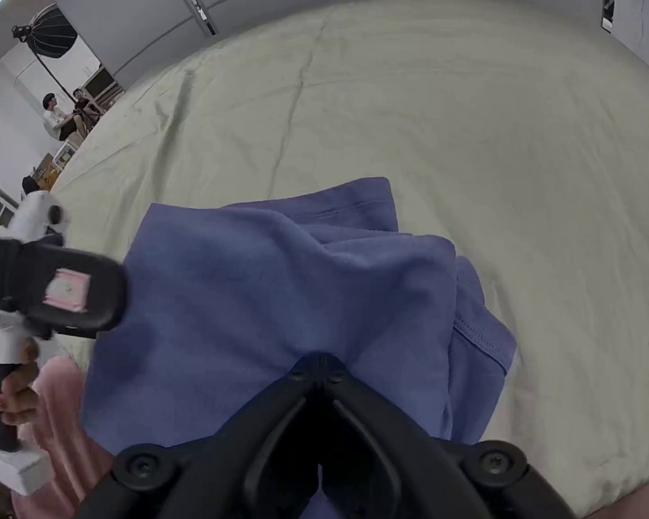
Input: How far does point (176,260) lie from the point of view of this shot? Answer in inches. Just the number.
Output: 5.7
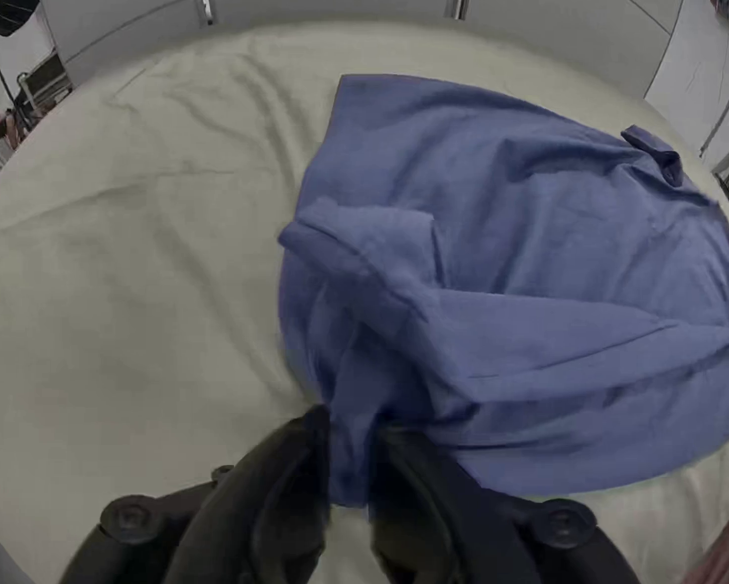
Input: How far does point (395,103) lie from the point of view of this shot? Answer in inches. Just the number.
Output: 7.3
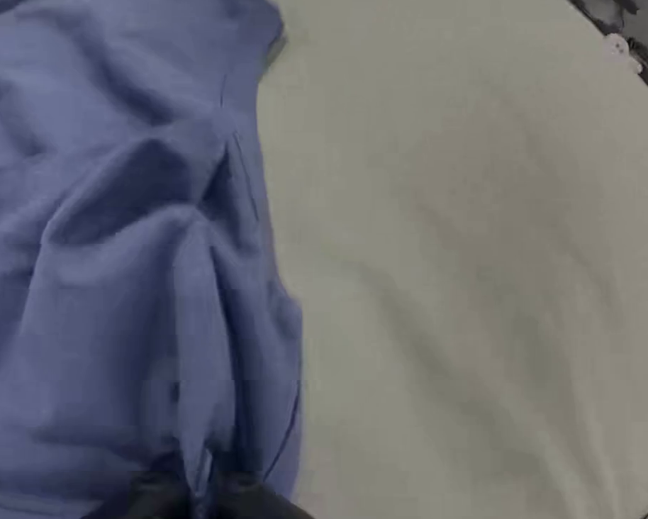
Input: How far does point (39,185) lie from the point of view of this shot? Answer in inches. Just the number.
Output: 5.7
